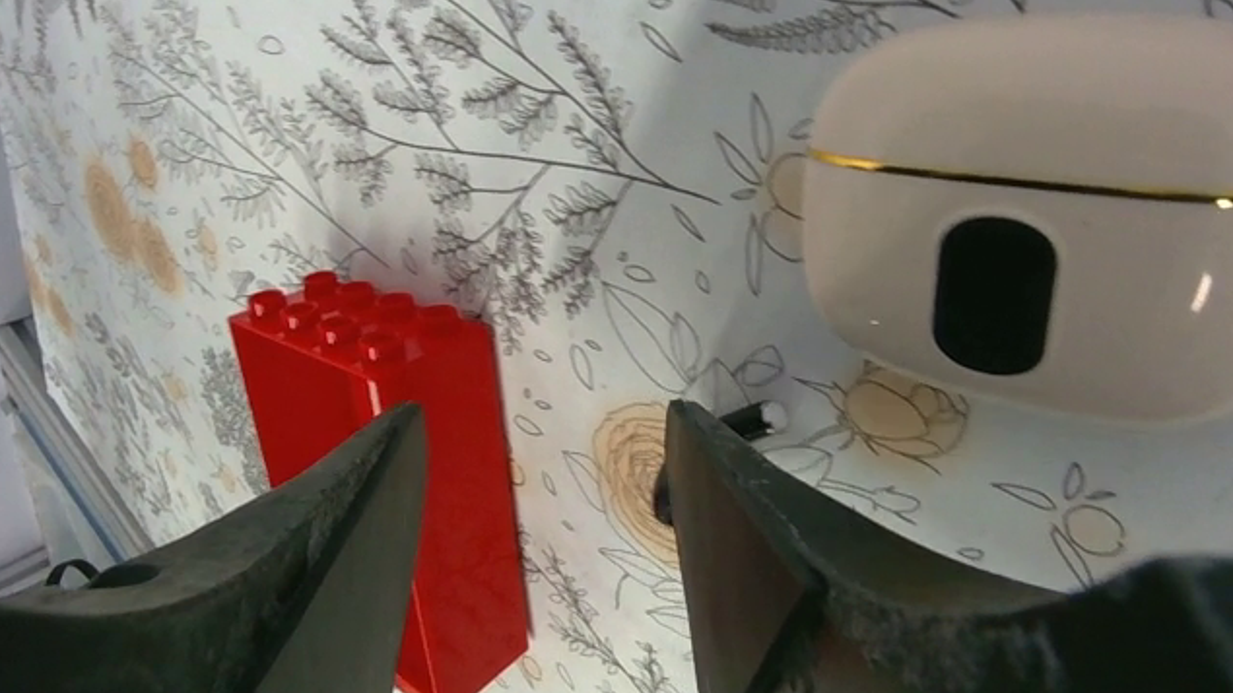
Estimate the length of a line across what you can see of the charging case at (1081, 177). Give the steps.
Actual span ~ 4.2 cm
Opposite edges: (1053, 409), (1102, 16)
Apparent span = sqrt((1102 - 1053)**2 + (409 - 16)**2) = 396 px
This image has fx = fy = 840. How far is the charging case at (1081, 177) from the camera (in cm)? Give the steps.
Depth = focal length * actual span / apparent span = 840 * 4.2 / 396 = 8.9 cm
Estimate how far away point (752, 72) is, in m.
0.128
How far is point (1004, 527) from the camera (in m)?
0.125
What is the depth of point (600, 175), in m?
0.156
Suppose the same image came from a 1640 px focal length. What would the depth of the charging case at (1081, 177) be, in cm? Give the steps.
Depth = focal length * actual span / apparent span = 1640 * 4.2 / 396 = 17.4 cm
